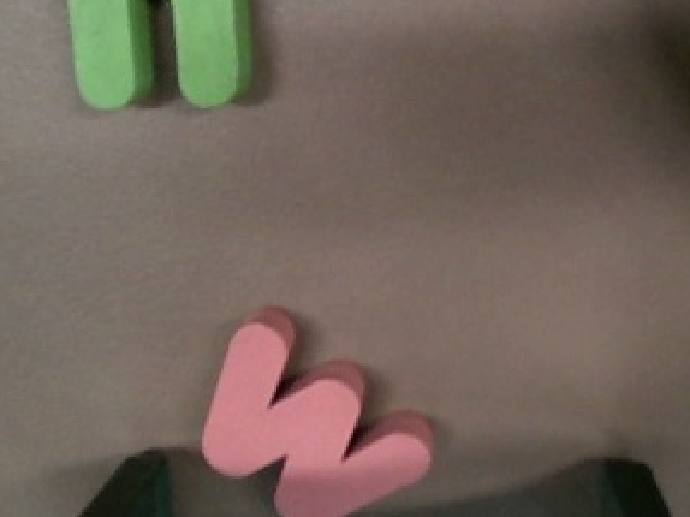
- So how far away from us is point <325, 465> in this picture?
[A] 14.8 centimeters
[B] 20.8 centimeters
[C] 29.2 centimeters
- A
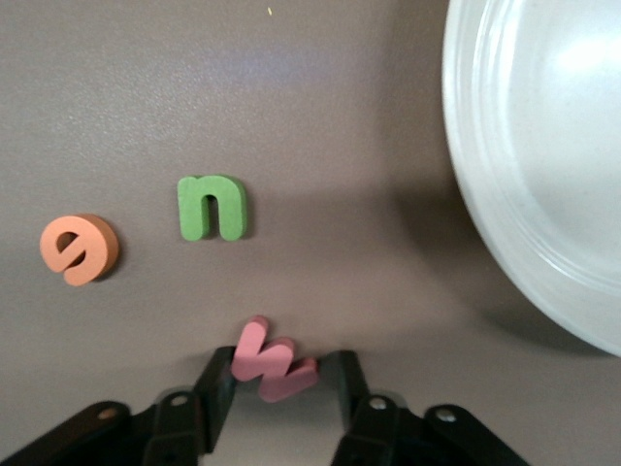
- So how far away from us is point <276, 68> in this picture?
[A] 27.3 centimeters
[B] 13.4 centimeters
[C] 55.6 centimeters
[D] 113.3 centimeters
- B
